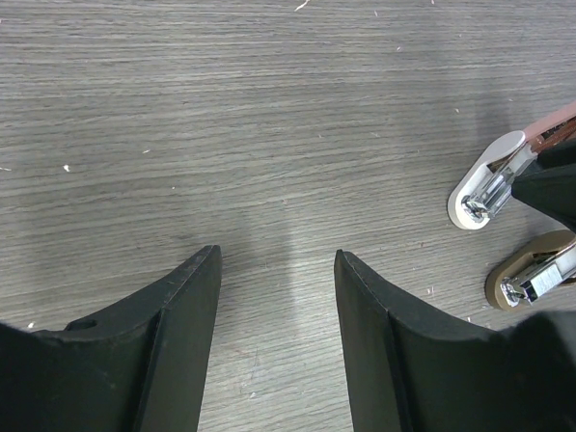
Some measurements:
From the camera's viewpoint, is the spot at (x=565, y=119) closer in than the spot at (x=175, y=429)? Answer yes or no.
No
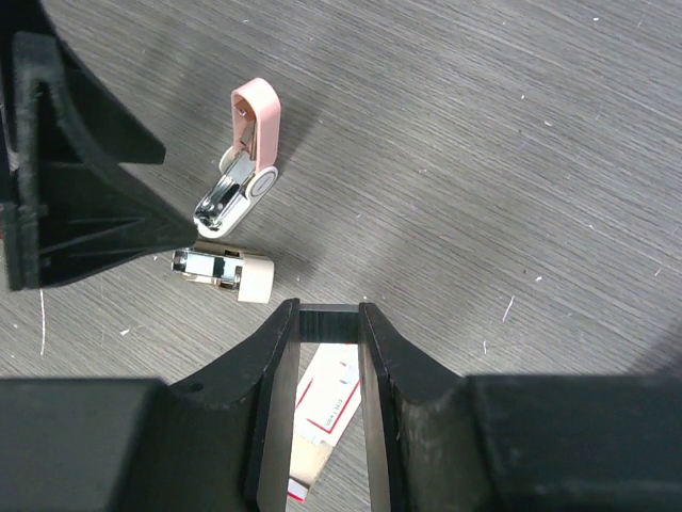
From the camera's viewpoint, is the spot at (x=213, y=92) closer in than the spot at (x=113, y=212)? Answer yes or no.
No
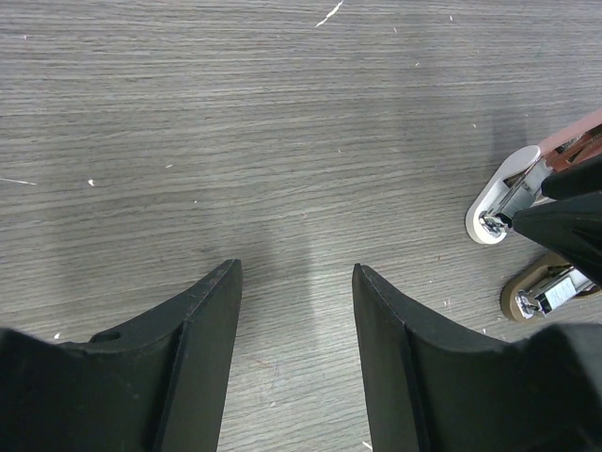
From the camera's viewpoint, is the spot at (x=451, y=23) closer in than the spot at (x=199, y=13)? Answer yes or no.
No
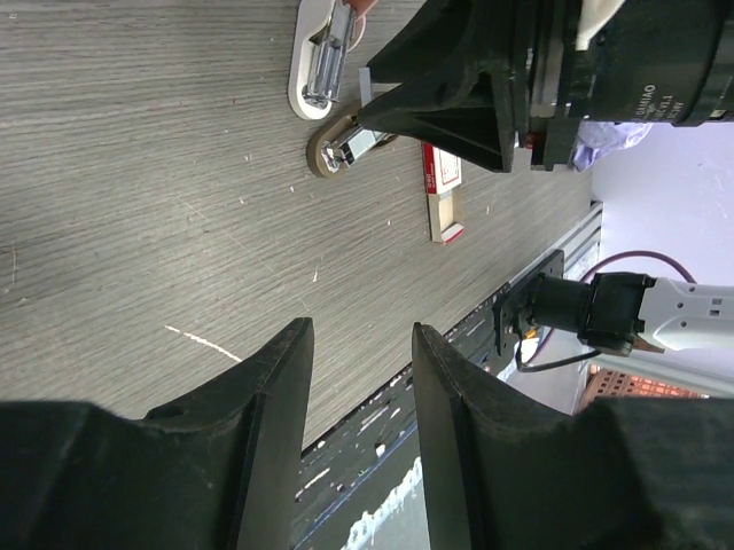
From the camera's viewpoint, is the spot at (x=487, y=141) closer in than the spot at (x=357, y=376)? Answer yes or no.
Yes
